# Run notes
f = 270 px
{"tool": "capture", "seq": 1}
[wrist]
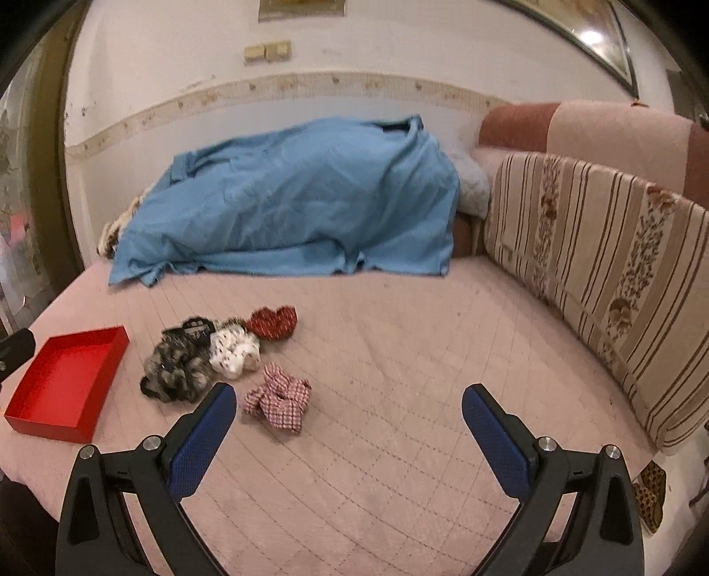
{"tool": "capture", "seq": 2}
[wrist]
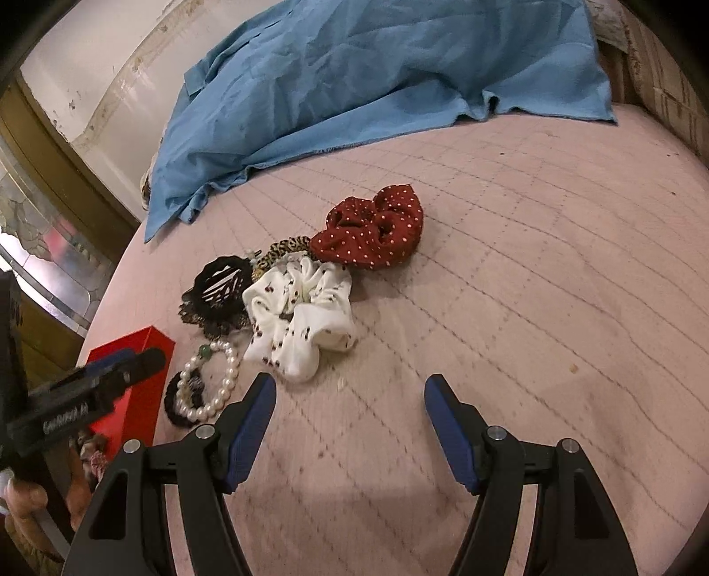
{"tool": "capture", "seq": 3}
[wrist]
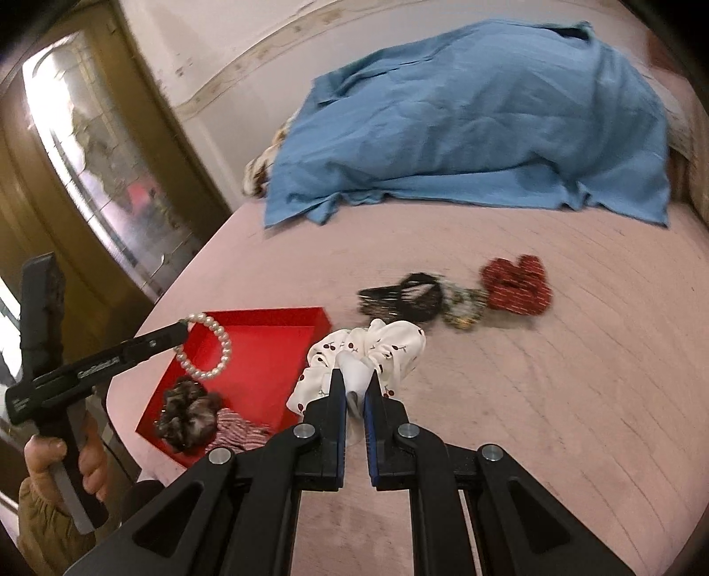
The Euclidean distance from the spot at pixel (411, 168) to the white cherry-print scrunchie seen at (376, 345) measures 47.6 centimetres.
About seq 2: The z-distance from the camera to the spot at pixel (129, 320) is 34.7 centimetres.
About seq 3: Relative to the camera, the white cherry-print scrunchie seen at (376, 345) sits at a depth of 13.7 centimetres.
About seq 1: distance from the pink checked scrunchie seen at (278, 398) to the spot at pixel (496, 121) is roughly 104.2 centimetres
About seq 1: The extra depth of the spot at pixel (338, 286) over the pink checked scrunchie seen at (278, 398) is 28.9 centimetres.
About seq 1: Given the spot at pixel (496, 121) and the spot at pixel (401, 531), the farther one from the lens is the spot at pixel (496, 121).
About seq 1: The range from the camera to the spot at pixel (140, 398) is 28.3 centimetres.
